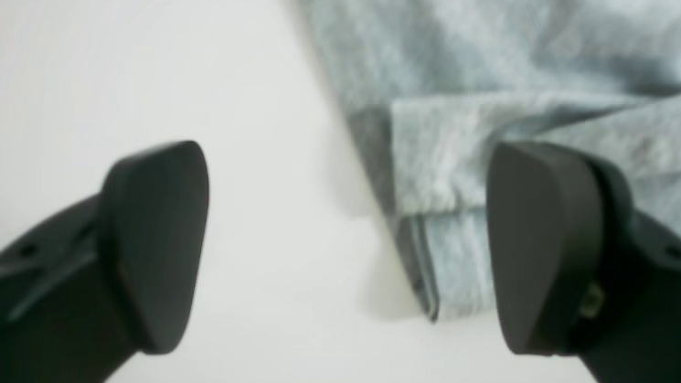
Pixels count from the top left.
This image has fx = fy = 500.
Question: How much more distant than point (x=566, y=339) is point (x=367, y=70)?
Answer: 5.1 in

Question: What's the depth to point (x=236, y=255)?
Answer: 9.1 in

Question: What's the distance from my viewpoint to point (x=284, y=81)?
Answer: 8.5 in

Question: Find the depth of point (x=299, y=240).
Answer: 8.8 in

Question: Any idea how far point (x=236, y=255) is from point (x=235, y=122)?
Answer: 2.4 in

